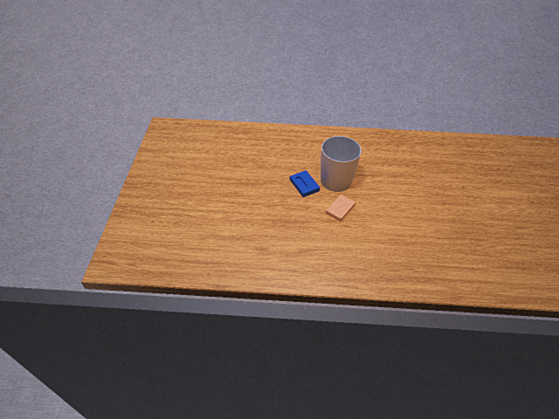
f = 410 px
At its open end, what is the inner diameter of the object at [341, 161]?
9.0 cm
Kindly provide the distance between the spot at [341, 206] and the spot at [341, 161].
10.9 cm
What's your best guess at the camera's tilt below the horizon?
49°
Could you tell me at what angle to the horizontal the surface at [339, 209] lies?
0°
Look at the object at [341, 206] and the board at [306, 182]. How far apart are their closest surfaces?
5.2 cm
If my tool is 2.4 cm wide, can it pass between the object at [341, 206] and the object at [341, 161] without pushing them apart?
no
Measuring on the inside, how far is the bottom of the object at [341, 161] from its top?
10.0 cm
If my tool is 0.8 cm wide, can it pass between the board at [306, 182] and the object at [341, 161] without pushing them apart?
yes
